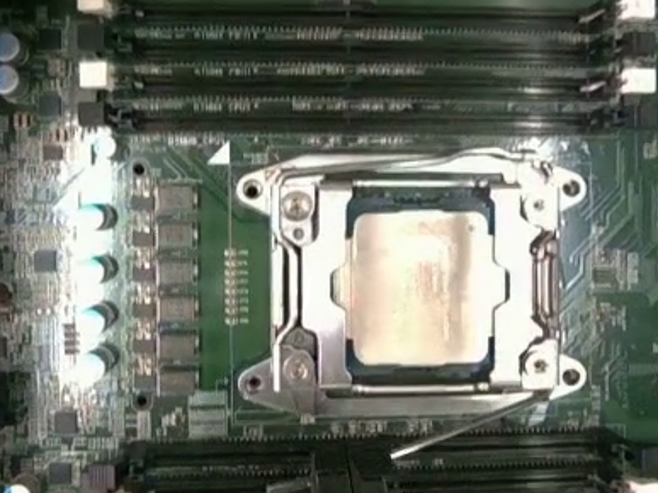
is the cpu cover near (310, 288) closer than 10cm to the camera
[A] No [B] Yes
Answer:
A
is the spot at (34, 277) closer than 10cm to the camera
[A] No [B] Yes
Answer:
A
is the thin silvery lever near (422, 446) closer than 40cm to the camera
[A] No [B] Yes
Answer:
B
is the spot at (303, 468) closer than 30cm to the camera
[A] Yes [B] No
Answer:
A
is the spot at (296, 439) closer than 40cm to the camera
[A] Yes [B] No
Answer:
A
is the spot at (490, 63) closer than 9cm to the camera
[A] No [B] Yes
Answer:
A
